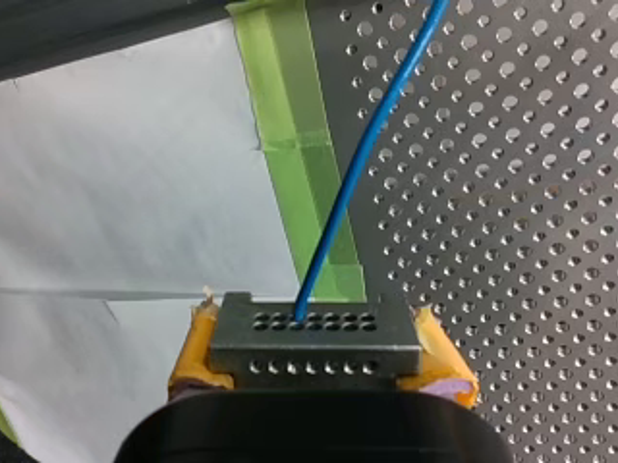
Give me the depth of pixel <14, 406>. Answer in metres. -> It's about 0.607 metres away.
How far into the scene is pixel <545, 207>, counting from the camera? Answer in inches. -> Roughly 14.8 inches from the viewpoint.
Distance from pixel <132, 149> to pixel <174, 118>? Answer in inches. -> Approximately 1.8 inches.
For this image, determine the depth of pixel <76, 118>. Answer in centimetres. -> Around 44.4 centimetres.
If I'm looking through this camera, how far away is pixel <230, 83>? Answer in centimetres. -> Depth: 40.0 centimetres.
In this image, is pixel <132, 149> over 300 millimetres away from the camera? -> yes
